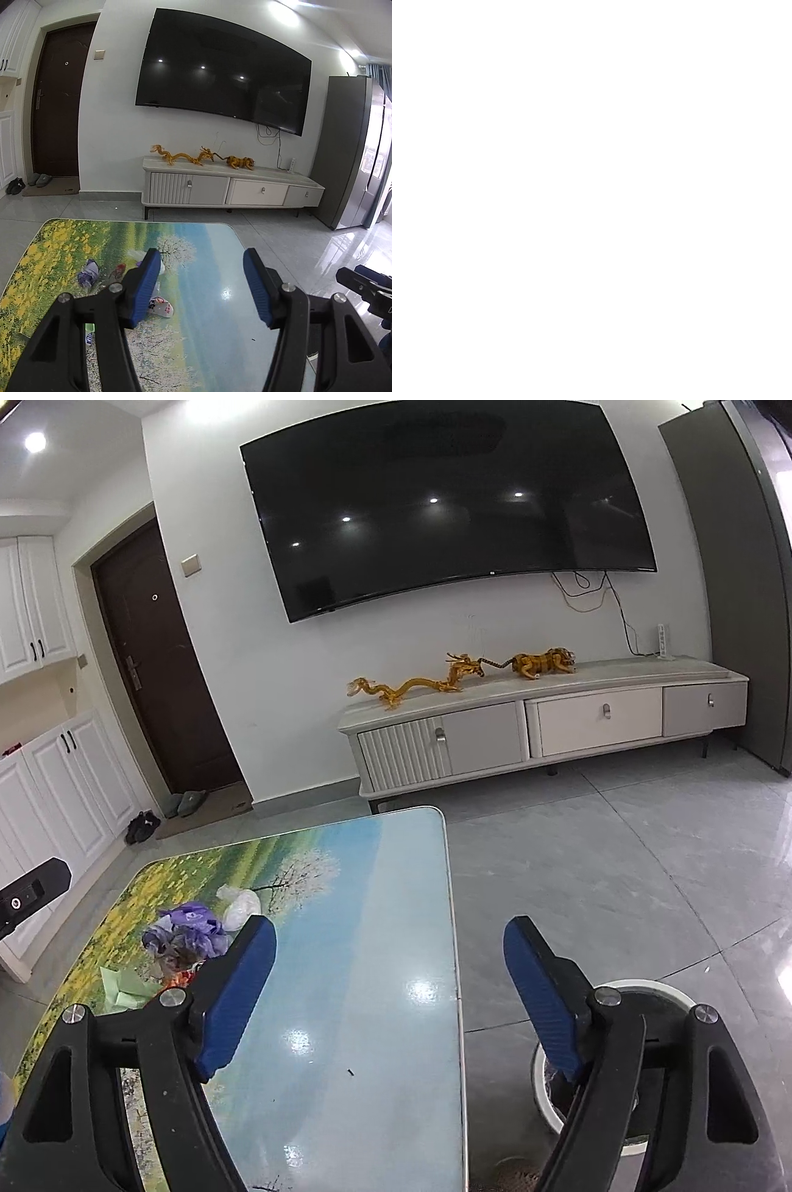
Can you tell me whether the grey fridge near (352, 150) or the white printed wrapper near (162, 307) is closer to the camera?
white printed wrapper
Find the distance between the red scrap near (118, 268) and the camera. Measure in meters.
0.34
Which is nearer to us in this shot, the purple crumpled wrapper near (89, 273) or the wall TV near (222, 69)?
purple crumpled wrapper
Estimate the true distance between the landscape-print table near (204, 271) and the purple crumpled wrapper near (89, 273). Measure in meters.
0.24
